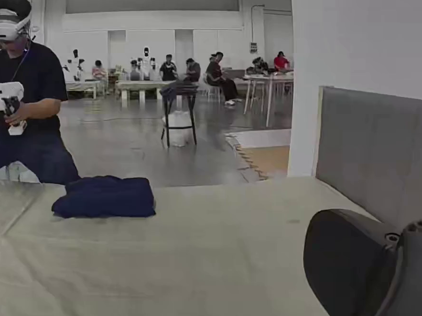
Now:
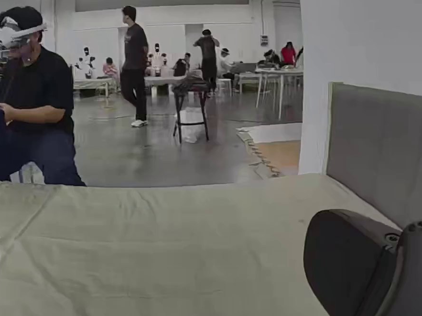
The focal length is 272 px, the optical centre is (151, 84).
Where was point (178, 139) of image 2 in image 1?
[166, 143]
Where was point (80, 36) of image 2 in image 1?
[69, 38]
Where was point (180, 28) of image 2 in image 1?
[170, 33]
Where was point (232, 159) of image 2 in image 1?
[220, 163]
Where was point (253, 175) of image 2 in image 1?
[241, 179]
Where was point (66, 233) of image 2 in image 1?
[54, 232]
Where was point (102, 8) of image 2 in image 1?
[92, 10]
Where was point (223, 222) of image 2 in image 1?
[214, 222]
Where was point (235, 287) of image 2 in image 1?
[229, 287]
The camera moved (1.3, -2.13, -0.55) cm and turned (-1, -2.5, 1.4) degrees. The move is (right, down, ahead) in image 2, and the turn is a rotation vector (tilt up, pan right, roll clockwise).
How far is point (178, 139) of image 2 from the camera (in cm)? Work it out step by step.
In image 1: (166, 143)
Lens distortion: small
Corrected for the turn = (166, 143) rotated by (1, 2.5, -1.4) degrees = (179, 138)
Parallax in x = 179 - 178 = 1 px, too small to triangulate
Depth by eye ≈ 338.1 cm
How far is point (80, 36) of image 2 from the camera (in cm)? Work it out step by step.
In image 1: (69, 38)
Lens distortion: small
Corrected for the turn = (69, 38) rotated by (1, 2.5, -1.4) degrees = (80, 36)
Parallax in x = 80 - 80 = 0 px, too small to triangulate
Depth by eye ≈ 763.1 cm
